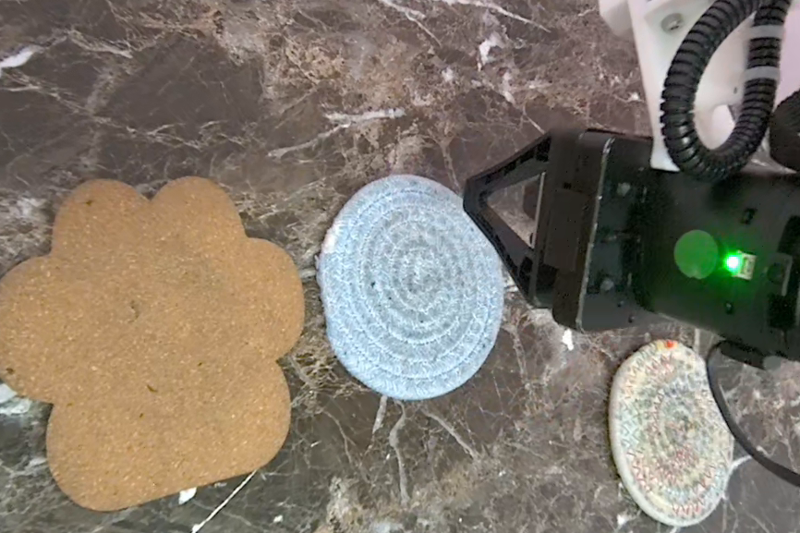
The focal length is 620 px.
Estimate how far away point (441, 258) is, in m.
0.327
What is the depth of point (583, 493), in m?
0.349
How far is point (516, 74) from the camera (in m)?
0.392
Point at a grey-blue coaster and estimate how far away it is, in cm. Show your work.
Pixel: (410, 279)
Opposite edges: (392, 177), (431, 397)
Size in pixels = sqrt((431 - 392)**2 + (397 - 177)**2) = 223 px
Physical size ~ 10.6 cm
Depth = focal length * physical size / size in pixels = 620 * 10.6 / 223 = 29.5 cm
